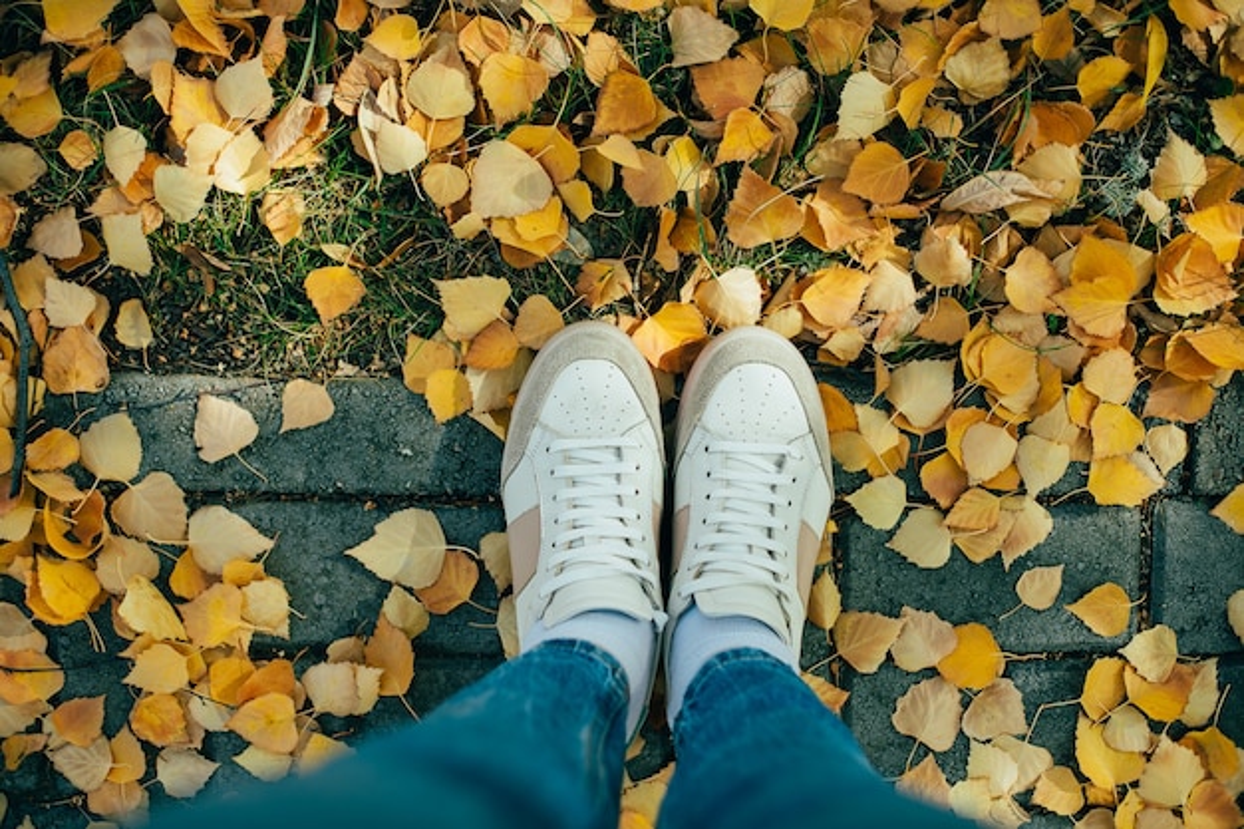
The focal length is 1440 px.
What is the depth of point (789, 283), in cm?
94.8
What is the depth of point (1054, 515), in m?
0.969
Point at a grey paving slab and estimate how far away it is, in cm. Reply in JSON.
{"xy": [303, 458], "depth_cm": 96.5}
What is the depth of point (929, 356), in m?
0.953
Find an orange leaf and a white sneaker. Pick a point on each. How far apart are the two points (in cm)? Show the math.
Orange leaf: pixel (762, 213), depth ≈ 92.7 cm
White sneaker: pixel (752, 484), depth ≈ 96.2 cm
Offset in the image plane ≈ 17.6 cm
Depth offset = 96.2 - 92.7 = 3.5 cm
Total distance = √(offset in the image plane² + depth offset²) = √(17.6² + 3.5²) = 17.9 cm
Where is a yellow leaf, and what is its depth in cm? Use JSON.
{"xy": [404, 549], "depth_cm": 95.9}
